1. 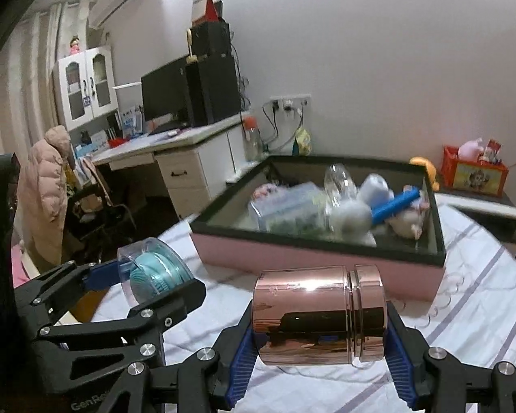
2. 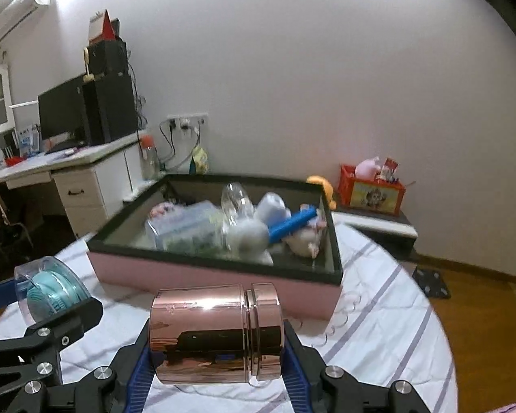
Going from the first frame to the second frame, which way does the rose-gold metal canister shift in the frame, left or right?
left
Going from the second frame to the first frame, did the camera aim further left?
yes
